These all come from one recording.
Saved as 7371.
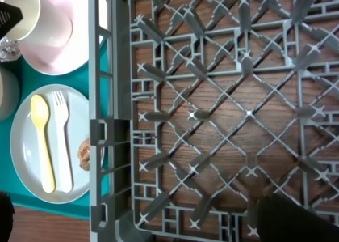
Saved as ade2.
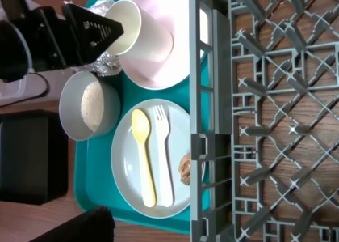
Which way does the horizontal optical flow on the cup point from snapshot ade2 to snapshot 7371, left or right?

left

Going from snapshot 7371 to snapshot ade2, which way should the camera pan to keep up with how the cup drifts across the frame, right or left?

right

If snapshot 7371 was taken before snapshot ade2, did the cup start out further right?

no

